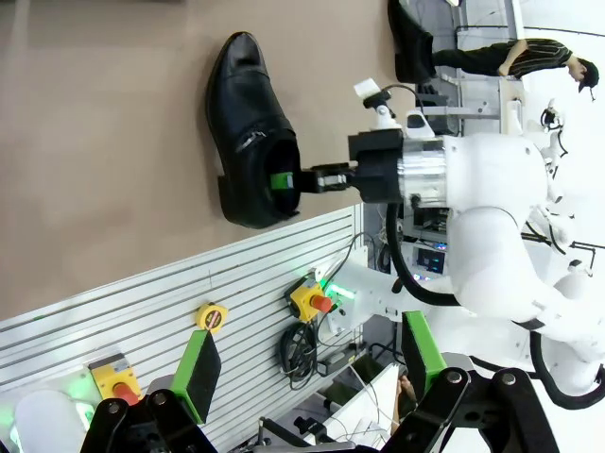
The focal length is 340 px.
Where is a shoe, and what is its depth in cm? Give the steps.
Pixel: (250, 129)
Edges: (213, 136), (290, 123)
Size in pixels = √((290 − 213)² + (136 − 123)²) = 78 px
Physical size ≈ 10.2 cm
Distance = focal length × physical size / size in pixels = 340 × 10.2 / 78 = 44.5 cm
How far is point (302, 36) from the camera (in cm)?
54.7
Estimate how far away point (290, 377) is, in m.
0.852
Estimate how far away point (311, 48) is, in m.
0.570
